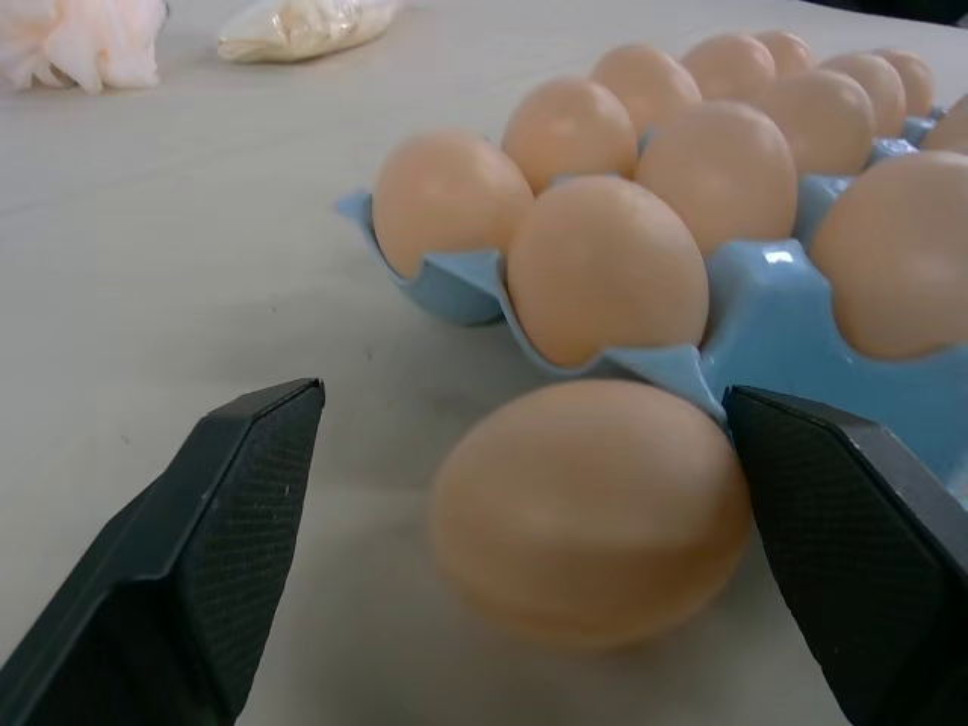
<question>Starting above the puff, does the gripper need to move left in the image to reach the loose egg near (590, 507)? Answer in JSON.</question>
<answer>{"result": "no"}</answer>
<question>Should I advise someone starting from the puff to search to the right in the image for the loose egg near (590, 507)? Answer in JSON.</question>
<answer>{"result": "yes"}</answer>
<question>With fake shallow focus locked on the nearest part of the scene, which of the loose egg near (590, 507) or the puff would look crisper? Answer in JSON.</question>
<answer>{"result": "the loose egg"}</answer>
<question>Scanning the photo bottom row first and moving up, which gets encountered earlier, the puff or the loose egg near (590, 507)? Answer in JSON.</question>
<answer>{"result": "the loose egg"}</answer>
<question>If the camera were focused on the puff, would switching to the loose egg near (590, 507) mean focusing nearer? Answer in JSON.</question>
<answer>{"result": "yes"}</answer>
